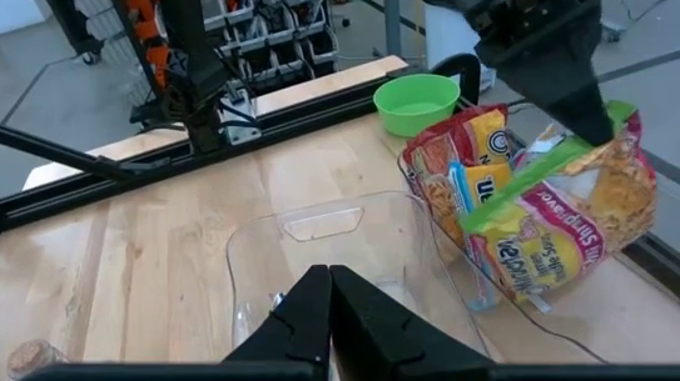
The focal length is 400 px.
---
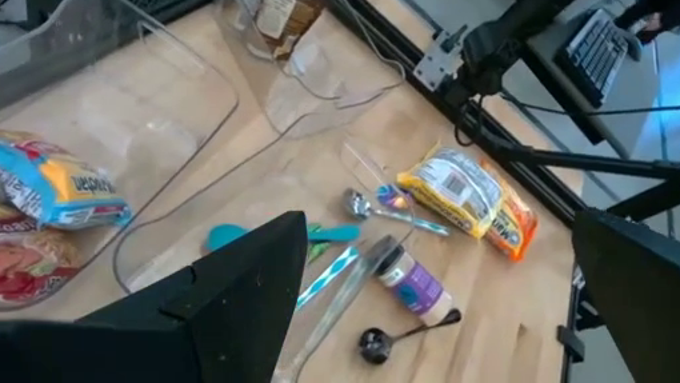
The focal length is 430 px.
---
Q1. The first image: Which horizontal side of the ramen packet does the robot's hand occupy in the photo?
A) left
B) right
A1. A

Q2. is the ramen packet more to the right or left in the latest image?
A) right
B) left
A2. B

